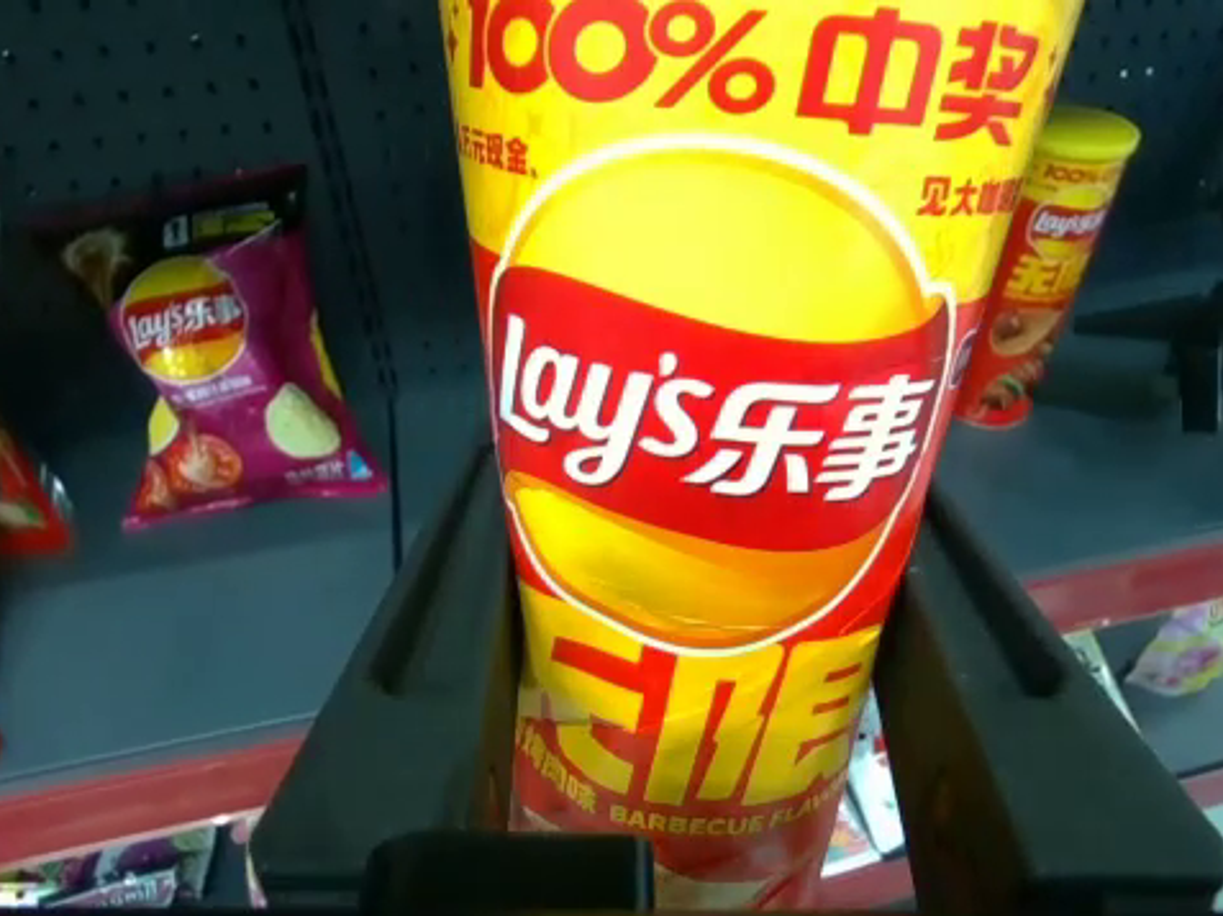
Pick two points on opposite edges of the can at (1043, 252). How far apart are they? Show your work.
Real size ≈ 21.0 cm
Opposite edges: (974, 421), (1101, 110)
Apparent size = sqrt((1101 - 974)^2 + (421 - 110)^2) = 336 px
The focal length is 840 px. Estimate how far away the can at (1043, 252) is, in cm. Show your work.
Depth = focal length * real size / apparent size = 840 * 21.0 / 336 = 52.5 cm
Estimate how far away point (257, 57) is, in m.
0.507
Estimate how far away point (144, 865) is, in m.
0.741
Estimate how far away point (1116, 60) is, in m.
0.638
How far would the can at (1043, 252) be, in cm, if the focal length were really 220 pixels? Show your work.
Depth = focal length * real size / apparent size = 220 * 21.0 / 336 = 13.8 cm
